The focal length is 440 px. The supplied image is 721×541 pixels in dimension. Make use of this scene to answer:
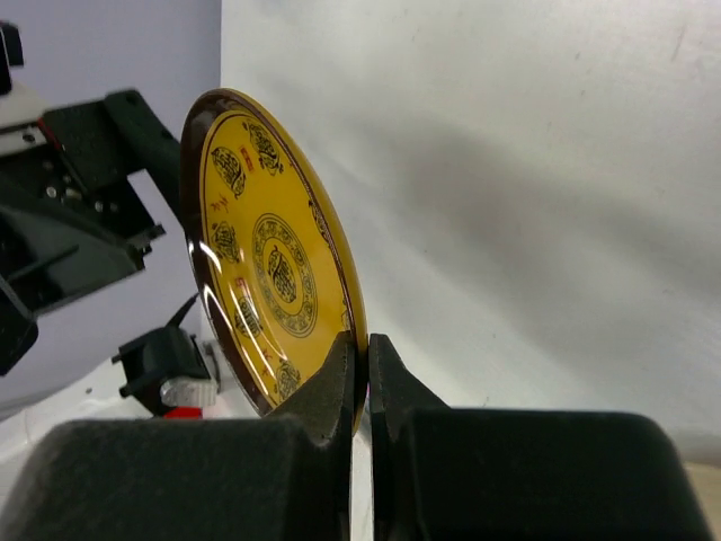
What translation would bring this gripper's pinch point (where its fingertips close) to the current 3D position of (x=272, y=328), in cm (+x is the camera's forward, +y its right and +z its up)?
(7.7, -4.6, -0.5)

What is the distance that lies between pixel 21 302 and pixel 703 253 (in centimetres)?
31.1

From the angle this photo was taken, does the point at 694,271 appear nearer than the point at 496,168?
Yes

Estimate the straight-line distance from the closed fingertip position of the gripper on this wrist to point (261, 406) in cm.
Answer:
11.5

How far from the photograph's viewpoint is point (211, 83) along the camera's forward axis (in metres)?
0.603

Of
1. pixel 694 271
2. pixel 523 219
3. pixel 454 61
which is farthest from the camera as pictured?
pixel 454 61

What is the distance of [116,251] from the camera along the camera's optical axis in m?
0.207

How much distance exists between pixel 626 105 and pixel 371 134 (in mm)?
186

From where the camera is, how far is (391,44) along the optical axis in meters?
0.301

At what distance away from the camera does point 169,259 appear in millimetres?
738

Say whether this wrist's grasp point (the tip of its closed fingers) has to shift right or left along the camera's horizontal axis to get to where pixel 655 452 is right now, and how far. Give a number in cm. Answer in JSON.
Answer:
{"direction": "right", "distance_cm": 2.4}

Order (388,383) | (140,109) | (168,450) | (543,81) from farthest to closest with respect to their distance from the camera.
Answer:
(140,109)
(543,81)
(388,383)
(168,450)

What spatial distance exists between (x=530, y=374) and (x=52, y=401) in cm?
45.1

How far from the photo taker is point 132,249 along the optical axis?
8.27 inches

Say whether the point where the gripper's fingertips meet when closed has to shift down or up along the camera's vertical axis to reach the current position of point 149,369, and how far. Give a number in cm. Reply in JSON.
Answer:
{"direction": "down", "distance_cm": 7.2}

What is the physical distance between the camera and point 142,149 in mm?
278

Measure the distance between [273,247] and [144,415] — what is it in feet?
1.099

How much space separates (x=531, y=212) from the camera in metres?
0.233

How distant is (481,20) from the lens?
9.43 inches

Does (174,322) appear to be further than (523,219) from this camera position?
Yes

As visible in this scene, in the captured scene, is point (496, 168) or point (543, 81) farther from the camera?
point (496, 168)

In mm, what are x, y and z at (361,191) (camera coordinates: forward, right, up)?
(356, -4, 66)

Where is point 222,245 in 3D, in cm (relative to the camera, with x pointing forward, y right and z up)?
(23.6, -7.6, 1.5)

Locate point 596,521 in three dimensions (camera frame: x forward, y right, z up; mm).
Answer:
(30, 16, -17)

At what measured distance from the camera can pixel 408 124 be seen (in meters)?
0.299

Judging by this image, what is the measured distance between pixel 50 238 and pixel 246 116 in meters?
0.118

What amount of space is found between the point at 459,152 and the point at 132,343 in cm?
39.0
